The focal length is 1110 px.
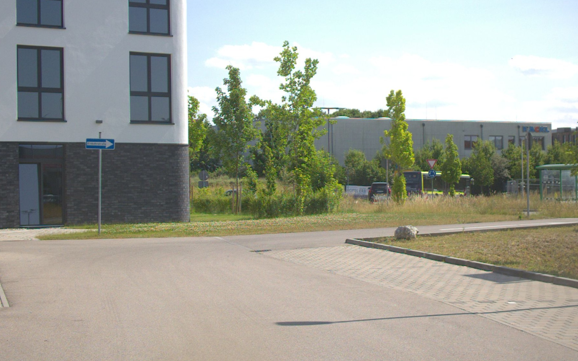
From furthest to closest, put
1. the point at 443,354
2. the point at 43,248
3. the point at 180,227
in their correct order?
the point at 180,227
the point at 43,248
the point at 443,354

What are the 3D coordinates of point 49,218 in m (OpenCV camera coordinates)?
(-8.19, 1.29, 37.76)

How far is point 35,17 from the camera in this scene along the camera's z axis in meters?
37.7

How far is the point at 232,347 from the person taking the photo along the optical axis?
33.1ft

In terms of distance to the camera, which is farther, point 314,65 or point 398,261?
point 314,65

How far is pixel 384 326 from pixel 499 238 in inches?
620

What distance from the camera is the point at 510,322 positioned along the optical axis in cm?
1246

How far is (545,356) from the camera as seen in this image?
9845 millimetres

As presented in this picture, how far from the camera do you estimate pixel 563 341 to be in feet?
35.7

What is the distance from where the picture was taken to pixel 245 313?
42.5 ft

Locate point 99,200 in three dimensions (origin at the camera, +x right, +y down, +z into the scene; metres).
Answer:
(-6.59, 0.69, 38.42)

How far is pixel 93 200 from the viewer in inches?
1506

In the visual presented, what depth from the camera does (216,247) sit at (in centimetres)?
2666

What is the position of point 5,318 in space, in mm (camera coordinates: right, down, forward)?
(-3106, 1505, 12120)

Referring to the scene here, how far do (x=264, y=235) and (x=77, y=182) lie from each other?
32.2 feet

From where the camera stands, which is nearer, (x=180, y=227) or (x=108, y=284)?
(x=108, y=284)

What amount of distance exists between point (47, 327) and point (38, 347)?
1.42 metres

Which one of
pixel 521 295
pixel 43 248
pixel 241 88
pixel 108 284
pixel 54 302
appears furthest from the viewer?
pixel 241 88

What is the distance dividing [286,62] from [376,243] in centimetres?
1916

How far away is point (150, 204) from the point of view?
3942 centimetres

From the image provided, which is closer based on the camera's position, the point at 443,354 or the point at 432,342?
the point at 443,354

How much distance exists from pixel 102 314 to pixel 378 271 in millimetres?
7865

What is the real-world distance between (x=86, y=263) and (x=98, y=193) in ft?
57.8
